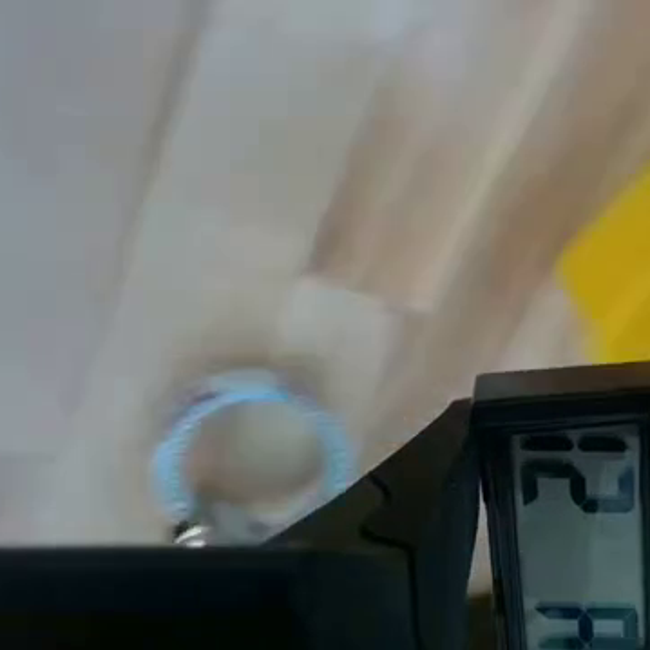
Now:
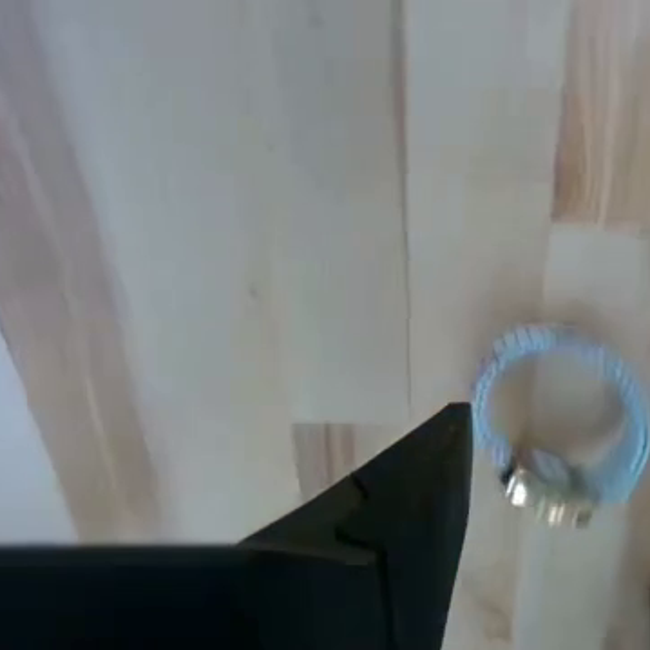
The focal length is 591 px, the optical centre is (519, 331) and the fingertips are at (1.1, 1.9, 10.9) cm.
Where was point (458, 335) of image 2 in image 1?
[160, 367]
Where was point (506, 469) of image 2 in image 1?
[186, 517]
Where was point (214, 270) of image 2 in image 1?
out of view
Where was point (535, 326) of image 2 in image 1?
[251, 374]
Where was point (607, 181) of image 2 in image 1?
[366, 249]
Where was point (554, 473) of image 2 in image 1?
[235, 525]
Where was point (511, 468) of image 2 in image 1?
[193, 516]
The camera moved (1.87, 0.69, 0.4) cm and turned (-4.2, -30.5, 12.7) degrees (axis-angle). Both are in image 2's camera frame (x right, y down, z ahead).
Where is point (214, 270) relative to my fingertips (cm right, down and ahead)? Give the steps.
Match in image 1: out of view, so can't triangulate
Depth ≈ 18.4 cm
Right of the camera = (x − centre x) × depth / focal length = (214 − 519) × 18.4 / 591 = -9.5 cm
Down from the camera = (y − centre y) × depth / focal length = (270 − 331) × 18.4 / 591 = -1.9 cm
Offset = (right, down, depth) − fingertips = (-9.5, -1.9, 18.4) − (1.1, 1.9, 10.9) = (-10.6, -3.8, 7.5) cm
Between the fingers? no
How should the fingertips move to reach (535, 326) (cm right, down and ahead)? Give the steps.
Match in image 1: (251, 374)
Lens distortion: small
With the camera's turn undone = (251, 374) rotated by (4.2, 30.5, -12.7) degrees = (590, 348)
Shift in x = 590 − 535 = 55 px
Pixels from centre = 590 − 519 = 71 px
Depth = (focal length × move right − pixels from centre × move ahead) / shift = (591 × 1.87 − 71 × 0.4) / 55 = (1105.17 − 28.4) / 55 = 1076.77 / 55 = 19.6 cm
Right of the camera = (x − centre x) × depth / focal length = (535 − 519) × 19.6 / 591 = 0.5 cm
Down from the camera = (y − centre y) × depth / focal length = (326 − 331) × 19.6 / 591 = -0.2 cm
Offset = (right, down, depth) − fingertips = (0.5, -0.2, 19.6) − (1.1, 1.9, 10.9) = (-0.6, -2.1, 8.7) cm
Between the fingers? no
